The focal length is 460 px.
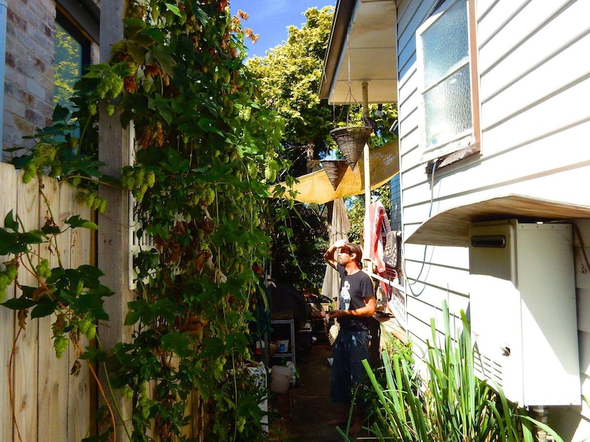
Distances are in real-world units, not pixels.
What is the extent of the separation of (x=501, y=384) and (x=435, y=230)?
80cm

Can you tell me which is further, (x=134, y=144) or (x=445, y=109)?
(x=445, y=109)

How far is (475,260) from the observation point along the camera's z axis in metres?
2.24

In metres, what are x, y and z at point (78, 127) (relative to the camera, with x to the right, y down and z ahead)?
(-0.78, -0.34, 1.64)

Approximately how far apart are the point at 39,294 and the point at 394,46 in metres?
5.44

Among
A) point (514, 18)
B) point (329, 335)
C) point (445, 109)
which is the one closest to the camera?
point (514, 18)

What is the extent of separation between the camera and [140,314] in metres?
1.66

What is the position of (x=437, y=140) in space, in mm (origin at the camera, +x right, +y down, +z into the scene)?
(1095, -621, 3532)

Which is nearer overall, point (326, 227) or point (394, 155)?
point (394, 155)

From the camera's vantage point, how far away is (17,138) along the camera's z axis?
254 centimetres

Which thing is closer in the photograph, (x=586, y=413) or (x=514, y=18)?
(x=586, y=413)

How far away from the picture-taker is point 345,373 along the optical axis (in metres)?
4.82

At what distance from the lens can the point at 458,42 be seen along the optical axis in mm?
3246

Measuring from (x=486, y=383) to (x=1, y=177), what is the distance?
2117 millimetres

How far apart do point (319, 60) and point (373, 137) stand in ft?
10.6

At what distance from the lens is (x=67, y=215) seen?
4.79ft

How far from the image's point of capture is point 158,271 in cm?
193

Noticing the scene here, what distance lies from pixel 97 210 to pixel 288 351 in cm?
542

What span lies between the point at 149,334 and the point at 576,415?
1.77 metres

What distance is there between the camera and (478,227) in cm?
218

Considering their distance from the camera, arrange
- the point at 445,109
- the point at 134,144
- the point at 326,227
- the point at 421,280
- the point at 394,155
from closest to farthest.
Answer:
the point at 134,144
the point at 445,109
the point at 421,280
the point at 394,155
the point at 326,227

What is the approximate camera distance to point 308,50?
1599 centimetres

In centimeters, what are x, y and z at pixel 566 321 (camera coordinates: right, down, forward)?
(111, 41, 189)
